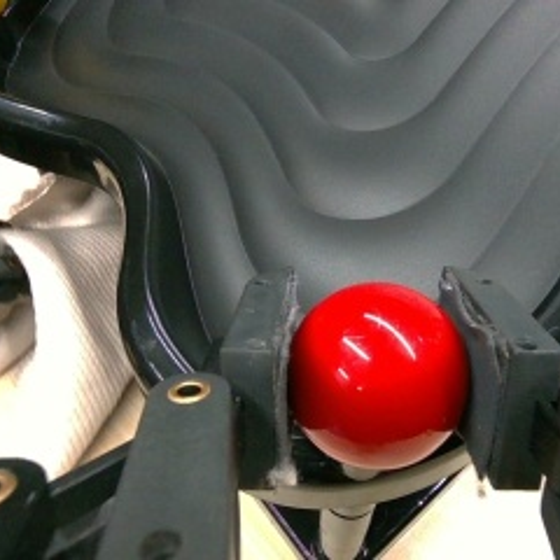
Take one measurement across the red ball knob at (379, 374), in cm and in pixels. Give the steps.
Actual size ~ 3.0 cm
Opposite edges: (379, 283), (379, 470)
Apparent size = 470 - 283 = 187 px
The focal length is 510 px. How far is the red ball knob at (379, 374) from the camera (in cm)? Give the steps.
Distance = focal length * actual size / apparent size = 510 * 3.0 / 187 = 8.2 cm
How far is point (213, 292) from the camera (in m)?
0.134
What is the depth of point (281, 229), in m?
0.143
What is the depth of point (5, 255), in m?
0.214
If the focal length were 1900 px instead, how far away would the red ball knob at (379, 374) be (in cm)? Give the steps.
Distance = focal length * actual size / apparent size = 1900 * 3.0 / 187 = 30.5 cm
